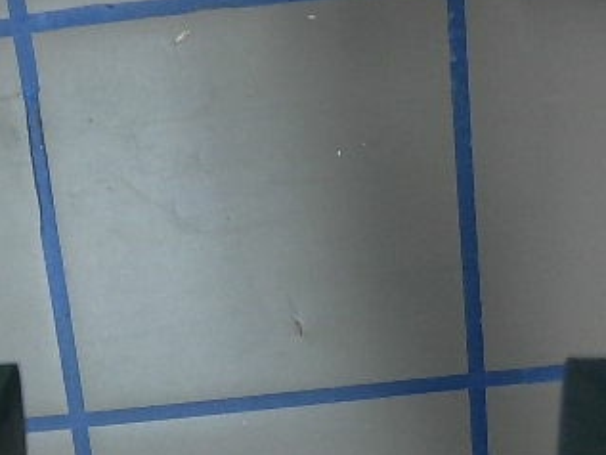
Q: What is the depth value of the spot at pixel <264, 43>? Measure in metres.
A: About 0.487 metres.
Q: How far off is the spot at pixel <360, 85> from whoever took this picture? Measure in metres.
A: I'd say 0.498 metres.
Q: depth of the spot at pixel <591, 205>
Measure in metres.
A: 0.529 metres from the camera.
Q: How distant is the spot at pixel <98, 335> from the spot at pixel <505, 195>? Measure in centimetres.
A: Close to 24.9 centimetres.
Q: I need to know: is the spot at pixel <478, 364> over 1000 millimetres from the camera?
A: No.
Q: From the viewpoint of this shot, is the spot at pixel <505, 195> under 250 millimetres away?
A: No.
